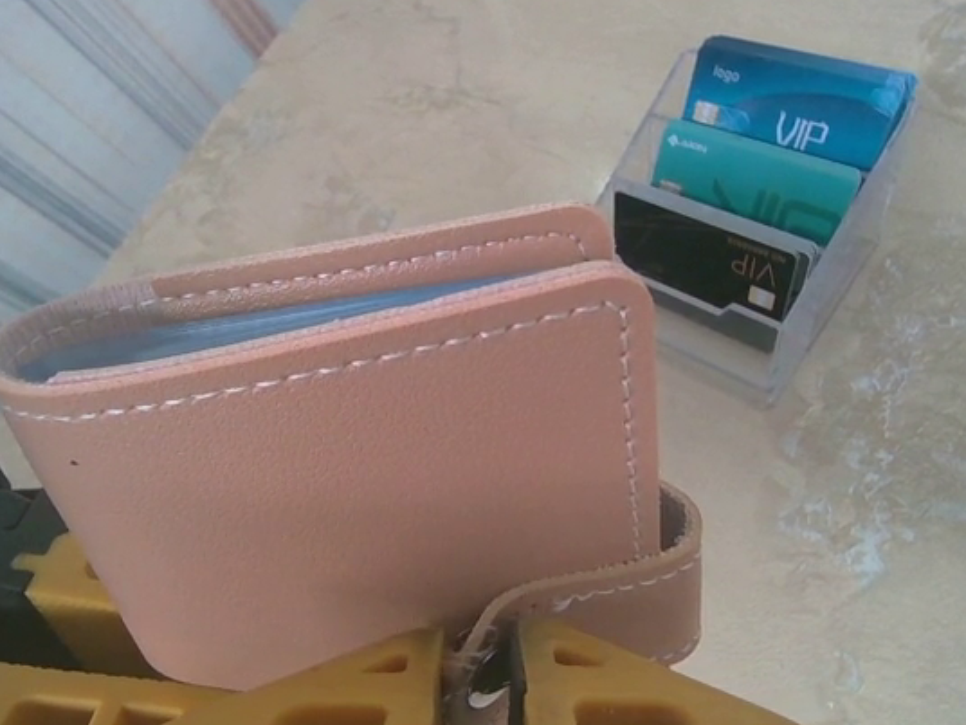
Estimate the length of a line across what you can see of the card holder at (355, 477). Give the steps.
Real size ≈ 6.8 cm
Edge pixels: (88, 561), (657, 437)
Apparent size = √((657 − 88)² + (561 − 437)²) = 582 px
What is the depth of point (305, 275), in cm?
8.7
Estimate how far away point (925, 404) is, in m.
0.286
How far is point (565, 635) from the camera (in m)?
0.086
